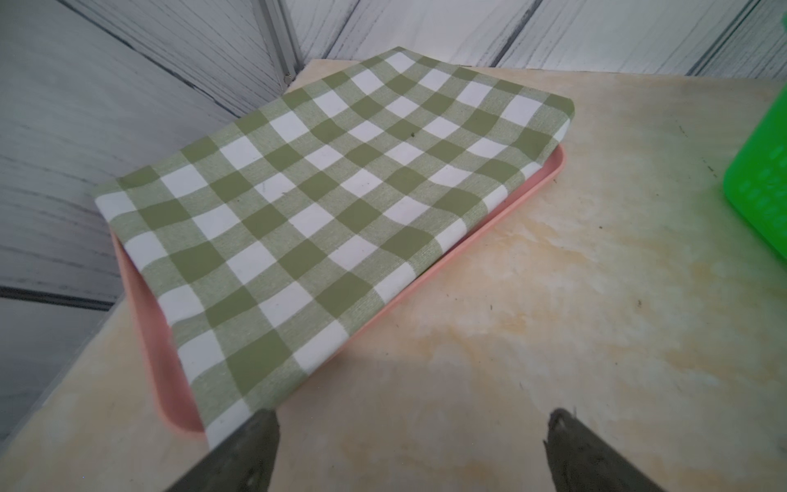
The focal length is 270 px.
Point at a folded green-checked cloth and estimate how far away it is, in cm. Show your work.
Location: (332, 205)
Edges: (138, 325), (573, 106)
Span in the image = √((573 − 138)² + (325 − 106)²) = 487 px
Physical span ≈ 31.6 cm
Distance from the camera = focal length × physical span ÷ span in the image = 270 × 31.6 ÷ 487 = 17.5 cm
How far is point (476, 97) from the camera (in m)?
0.240
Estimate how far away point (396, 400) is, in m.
0.135
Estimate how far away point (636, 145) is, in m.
0.233
